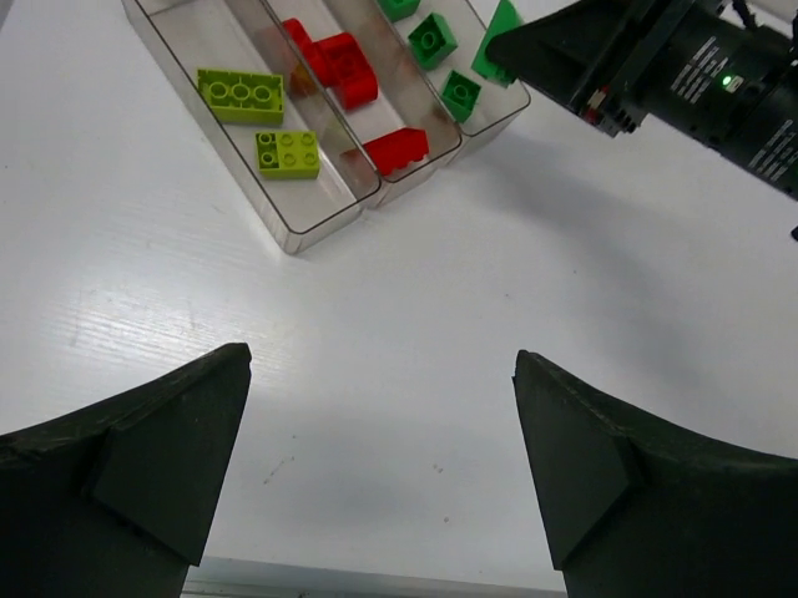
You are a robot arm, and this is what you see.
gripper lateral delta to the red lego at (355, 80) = Left by 32 mm.
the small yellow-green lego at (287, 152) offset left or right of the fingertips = Left by 81 mm.
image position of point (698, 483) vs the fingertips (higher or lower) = Lower.
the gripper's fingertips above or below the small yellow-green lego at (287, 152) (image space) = Below.
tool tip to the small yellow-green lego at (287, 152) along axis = 244 mm.
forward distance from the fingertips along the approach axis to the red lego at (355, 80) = 318 mm.
